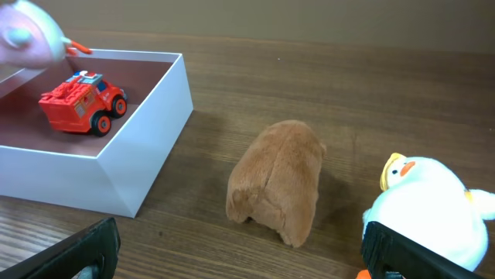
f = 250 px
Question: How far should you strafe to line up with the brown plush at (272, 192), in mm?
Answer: right by 21

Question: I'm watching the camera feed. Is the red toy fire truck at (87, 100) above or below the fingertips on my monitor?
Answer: above

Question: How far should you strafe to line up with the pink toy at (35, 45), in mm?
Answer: left by 207

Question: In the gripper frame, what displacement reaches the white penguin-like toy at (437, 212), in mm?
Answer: right by 131, down by 45, forward by 62

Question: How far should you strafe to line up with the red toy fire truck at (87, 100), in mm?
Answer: left by 204

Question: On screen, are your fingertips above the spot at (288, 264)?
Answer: yes

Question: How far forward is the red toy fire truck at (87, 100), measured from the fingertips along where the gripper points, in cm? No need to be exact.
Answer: 24

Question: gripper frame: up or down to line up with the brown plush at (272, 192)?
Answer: down

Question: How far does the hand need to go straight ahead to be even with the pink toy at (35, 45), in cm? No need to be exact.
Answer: 19

